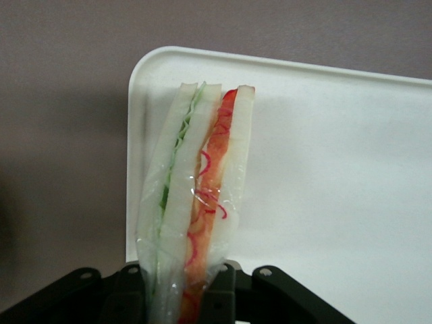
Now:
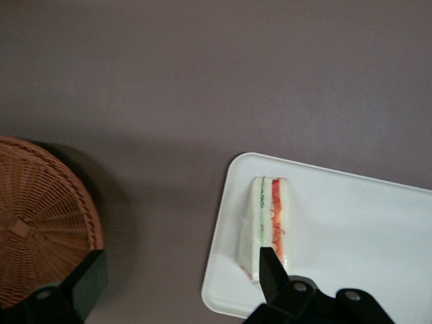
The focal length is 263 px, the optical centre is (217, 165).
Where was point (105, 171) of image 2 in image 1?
out of view
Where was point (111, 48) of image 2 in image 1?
out of view
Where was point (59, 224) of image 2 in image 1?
out of view
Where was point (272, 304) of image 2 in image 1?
on the gripper
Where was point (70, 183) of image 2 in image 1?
out of view
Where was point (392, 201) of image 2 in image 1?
out of view
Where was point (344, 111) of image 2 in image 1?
out of view
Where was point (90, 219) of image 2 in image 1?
out of view
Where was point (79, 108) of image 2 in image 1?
out of view
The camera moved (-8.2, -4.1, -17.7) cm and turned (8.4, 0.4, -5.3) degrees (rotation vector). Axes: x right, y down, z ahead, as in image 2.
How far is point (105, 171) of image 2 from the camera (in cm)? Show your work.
In image 1: out of view, so can't triangulate
Depth by eye ≈ 40.7 cm
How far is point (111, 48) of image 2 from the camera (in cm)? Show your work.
In image 1: out of view, so can't triangulate
Depth by eye ≈ 38.1 cm
